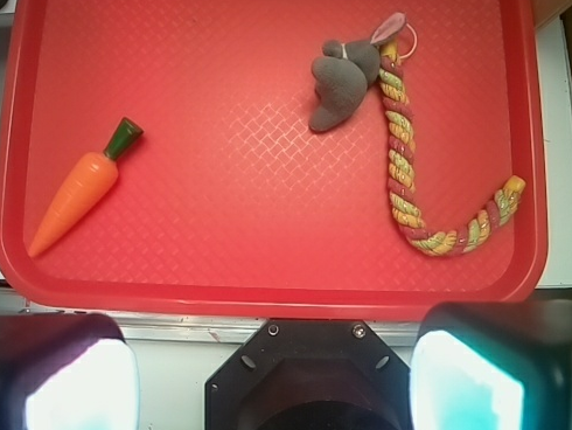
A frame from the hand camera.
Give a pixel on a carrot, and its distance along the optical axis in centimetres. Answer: (79, 195), 31 cm
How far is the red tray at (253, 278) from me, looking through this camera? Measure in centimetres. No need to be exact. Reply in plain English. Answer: Estimated at 33 cm.
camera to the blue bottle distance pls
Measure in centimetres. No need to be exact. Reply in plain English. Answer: I can't tell, because I don't see any blue bottle.
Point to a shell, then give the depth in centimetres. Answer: I don't see a shell.
